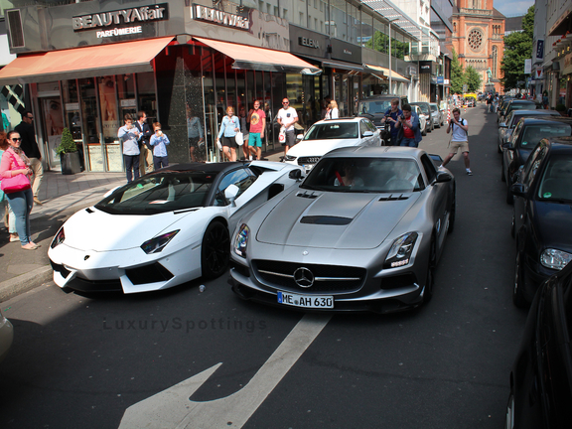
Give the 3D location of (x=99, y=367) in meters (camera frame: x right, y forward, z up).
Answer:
(-1.44, 3.93, -1.19)

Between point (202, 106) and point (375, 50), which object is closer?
point (202, 106)

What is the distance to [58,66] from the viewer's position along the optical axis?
14431mm

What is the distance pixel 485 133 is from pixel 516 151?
800 inches

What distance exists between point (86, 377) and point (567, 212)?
432 cm

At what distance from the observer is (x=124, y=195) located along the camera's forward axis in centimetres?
644

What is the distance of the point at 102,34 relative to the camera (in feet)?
49.4

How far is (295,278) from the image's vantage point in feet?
14.3

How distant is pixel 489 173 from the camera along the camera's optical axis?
44.2ft

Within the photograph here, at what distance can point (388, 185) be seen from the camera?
5.79 meters

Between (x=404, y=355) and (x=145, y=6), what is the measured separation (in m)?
13.3

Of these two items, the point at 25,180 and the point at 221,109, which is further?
the point at 221,109

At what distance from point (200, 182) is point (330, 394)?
3635mm

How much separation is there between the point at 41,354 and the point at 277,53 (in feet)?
54.9

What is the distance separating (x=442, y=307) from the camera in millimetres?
4830

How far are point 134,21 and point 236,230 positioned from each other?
11.5 metres

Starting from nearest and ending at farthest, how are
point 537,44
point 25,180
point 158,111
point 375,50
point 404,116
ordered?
point 25,180 < point 404,116 < point 158,111 < point 375,50 < point 537,44

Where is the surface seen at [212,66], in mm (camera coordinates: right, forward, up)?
(-2311, 15934, 4636)

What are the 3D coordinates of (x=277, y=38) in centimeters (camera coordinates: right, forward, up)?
(-33, 1976, 681)

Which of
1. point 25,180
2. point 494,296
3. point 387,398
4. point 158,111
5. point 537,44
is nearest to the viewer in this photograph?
point 387,398

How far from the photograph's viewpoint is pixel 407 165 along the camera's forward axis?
237 inches

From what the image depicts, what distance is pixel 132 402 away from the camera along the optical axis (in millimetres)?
3418

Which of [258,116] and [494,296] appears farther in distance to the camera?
[258,116]
